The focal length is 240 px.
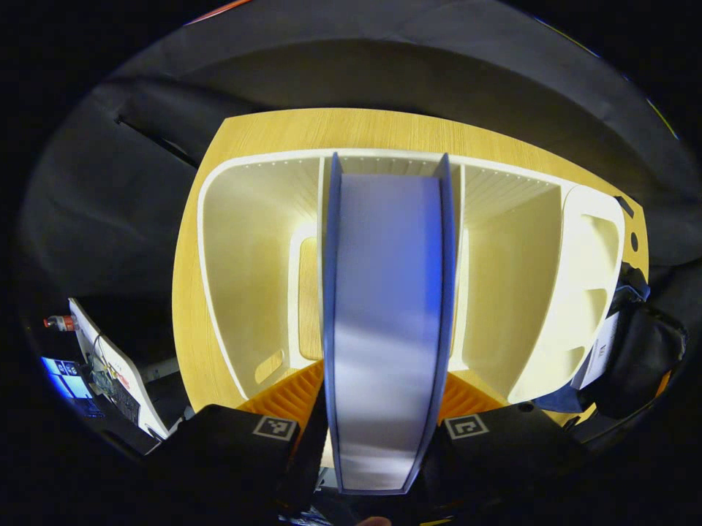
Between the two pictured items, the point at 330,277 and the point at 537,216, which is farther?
the point at 537,216

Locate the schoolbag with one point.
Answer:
[633,358]

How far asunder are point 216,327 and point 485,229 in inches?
10.87

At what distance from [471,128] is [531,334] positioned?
352 mm

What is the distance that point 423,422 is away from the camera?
8.4 centimetres

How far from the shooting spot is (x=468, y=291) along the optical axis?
265 millimetres

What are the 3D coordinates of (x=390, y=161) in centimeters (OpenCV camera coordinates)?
(2.0, -6.2, 11.4)

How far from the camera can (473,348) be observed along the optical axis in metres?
0.237

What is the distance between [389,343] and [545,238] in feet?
0.458

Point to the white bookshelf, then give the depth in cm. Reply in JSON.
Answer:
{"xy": [246, 277], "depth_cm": 17.8}

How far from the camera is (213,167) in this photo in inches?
11.77

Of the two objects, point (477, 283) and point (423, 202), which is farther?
point (477, 283)

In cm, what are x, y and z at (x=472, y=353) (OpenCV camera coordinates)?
(14.6, 12.7, 23.6)

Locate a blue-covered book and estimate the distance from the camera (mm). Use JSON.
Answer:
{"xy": [385, 307], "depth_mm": 93}

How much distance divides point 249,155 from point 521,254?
1.239 feet

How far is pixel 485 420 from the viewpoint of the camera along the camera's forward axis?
56 millimetres

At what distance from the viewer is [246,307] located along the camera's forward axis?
0.177m

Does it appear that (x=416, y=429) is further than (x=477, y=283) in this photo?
No

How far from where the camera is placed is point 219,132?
1.013 feet

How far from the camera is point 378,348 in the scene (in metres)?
0.092
